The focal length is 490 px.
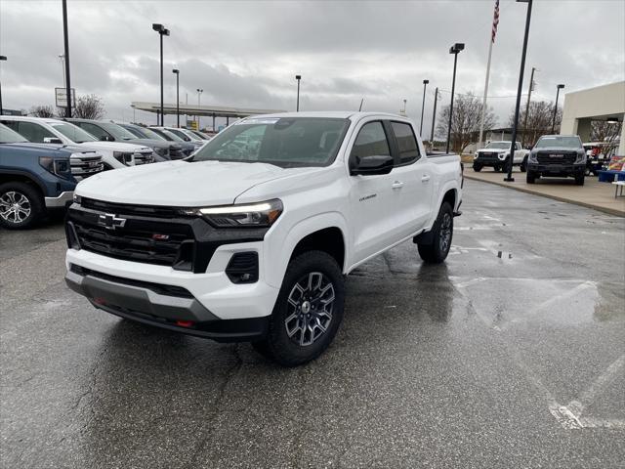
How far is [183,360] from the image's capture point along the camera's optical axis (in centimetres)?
359

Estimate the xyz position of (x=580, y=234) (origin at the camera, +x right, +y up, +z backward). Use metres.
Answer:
(5.16, 0.01, -9.37)

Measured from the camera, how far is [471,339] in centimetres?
409

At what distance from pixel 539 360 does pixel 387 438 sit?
1695mm

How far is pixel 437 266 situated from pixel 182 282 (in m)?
4.41

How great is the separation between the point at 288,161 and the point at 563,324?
116 inches

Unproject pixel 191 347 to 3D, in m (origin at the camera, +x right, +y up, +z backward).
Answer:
(-0.94, -0.88, -3.81)

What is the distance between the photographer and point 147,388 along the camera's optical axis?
10.5ft

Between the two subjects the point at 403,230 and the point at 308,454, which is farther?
the point at 403,230

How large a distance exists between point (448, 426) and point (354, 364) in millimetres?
906

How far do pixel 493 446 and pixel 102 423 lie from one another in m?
2.21

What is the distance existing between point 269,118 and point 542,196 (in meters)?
13.9

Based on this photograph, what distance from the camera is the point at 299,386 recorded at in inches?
128

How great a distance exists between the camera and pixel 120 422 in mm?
2816

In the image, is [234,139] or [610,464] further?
[234,139]

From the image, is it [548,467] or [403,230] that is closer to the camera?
[548,467]

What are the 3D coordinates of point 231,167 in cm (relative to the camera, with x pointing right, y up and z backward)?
(-63, 52, -380)

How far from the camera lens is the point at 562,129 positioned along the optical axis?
117 ft

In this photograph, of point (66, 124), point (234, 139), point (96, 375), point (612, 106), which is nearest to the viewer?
point (96, 375)

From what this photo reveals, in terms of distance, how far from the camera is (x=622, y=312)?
4.91 m

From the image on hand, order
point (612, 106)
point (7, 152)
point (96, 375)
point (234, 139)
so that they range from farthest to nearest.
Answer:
point (612, 106)
point (7, 152)
point (234, 139)
point (96, 375)

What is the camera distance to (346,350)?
12.6ft

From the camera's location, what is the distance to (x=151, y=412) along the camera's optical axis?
9.58 feet
